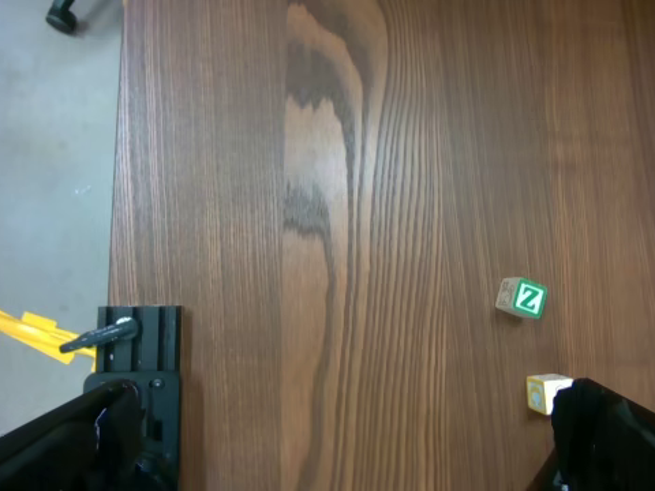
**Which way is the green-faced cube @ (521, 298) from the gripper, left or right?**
Horizontally, the green-faced cube @ (521, 298) is offset from the gripper to the right.

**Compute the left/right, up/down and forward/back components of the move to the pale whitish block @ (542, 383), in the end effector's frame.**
Using the gripper's own axes, the move from the fingertips to the pale whitish block @ (542, 383) is 6.7 inches to the right, 8.5 inches down and 9.2 inches forward.

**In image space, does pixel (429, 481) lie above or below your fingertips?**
Pixel (429, 481) appears below the fingertips in the image.

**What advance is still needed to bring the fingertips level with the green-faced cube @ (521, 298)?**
The along-axis distance from the fingertips to the green-faced cube @ (521, 298) works out to 10.5 inches.

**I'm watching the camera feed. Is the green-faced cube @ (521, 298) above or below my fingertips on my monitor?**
The green-faced cube @ (521, 298) appears above the fingertips in the photo.

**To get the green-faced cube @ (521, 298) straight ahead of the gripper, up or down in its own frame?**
In the end effector's frame, pointing straight at the green-faced cube @ (521, 298) requires the gripper to move down.

